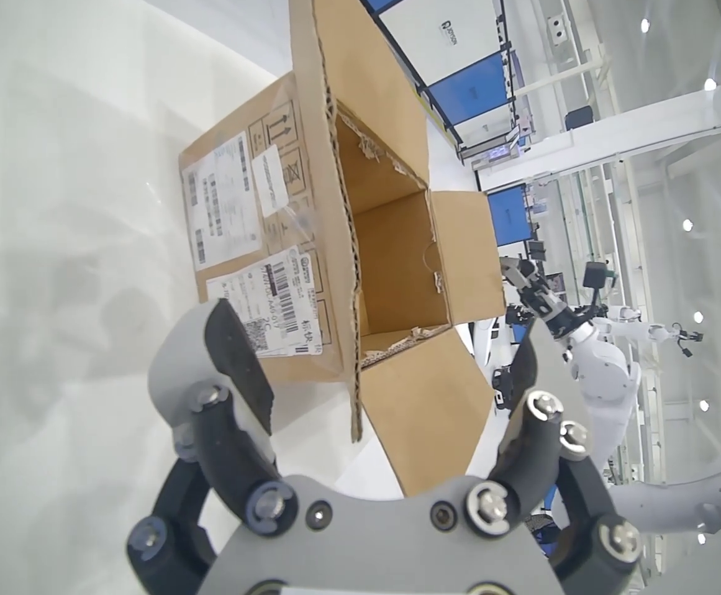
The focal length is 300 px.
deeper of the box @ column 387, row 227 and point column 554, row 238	point column 554, row 238
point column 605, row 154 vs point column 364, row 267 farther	point column 605, row 154
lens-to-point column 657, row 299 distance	6.2 m
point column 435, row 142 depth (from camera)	4.2 m
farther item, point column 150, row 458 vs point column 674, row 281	point column 674, row 281
